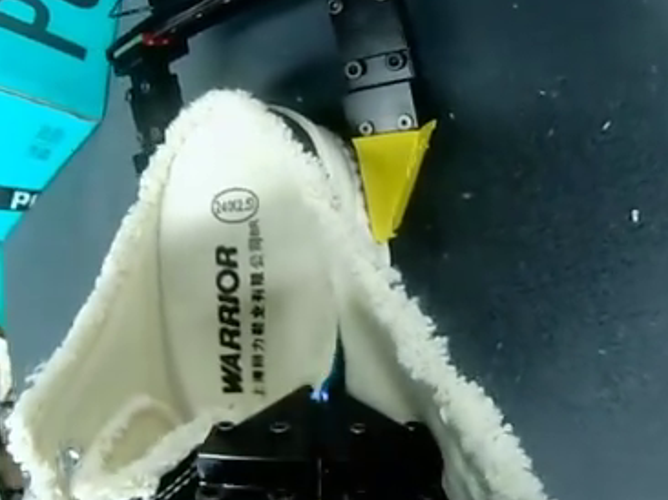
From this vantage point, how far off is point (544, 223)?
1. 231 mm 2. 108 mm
2. 108 mm
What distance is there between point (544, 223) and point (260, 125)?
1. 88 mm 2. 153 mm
1. 88 mm
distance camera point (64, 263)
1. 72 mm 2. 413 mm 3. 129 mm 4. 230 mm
4. 230 mm
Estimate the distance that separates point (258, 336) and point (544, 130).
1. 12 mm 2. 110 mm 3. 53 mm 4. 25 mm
2. 110 mm
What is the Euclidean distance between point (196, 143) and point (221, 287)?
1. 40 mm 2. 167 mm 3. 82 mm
1. 40 mm
